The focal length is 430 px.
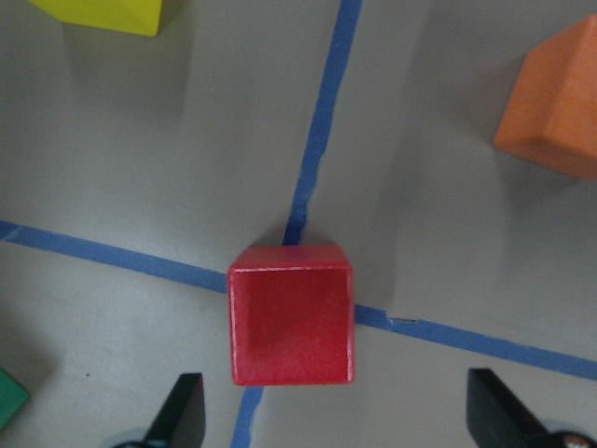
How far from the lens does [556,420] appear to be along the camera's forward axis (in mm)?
224

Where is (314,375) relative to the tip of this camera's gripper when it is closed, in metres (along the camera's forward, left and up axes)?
(0.012, 0.006, -0.003)

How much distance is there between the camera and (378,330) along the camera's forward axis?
22.0 centimetres

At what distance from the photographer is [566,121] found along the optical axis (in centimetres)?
16.2

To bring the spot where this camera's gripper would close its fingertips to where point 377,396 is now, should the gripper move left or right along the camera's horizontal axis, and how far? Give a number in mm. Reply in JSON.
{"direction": "right", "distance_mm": 28}

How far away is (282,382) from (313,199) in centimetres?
8.7

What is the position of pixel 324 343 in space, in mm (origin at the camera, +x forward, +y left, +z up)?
(171, -9, -47)

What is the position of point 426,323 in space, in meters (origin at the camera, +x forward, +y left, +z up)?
(0.219, -0.064, -0.050)

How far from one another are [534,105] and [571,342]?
4.85 inches

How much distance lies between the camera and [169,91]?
21.0 centimetres

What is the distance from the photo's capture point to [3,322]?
0.223 meters

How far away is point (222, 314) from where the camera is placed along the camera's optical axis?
0.725 feet

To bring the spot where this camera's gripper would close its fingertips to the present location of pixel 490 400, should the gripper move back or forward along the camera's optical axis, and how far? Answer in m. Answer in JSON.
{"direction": "back", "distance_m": 0.033}

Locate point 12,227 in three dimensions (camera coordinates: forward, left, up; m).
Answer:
(0.218, 0.145, -0.002)

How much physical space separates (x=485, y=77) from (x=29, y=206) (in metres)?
0.232

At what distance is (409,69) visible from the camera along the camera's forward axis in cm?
20.7

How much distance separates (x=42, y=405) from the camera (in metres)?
0.226

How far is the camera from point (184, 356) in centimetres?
22.3

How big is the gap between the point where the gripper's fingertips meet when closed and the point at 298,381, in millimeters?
18

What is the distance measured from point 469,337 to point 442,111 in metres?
0.113

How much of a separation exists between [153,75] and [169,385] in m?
0.156

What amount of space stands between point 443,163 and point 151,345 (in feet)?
0.568
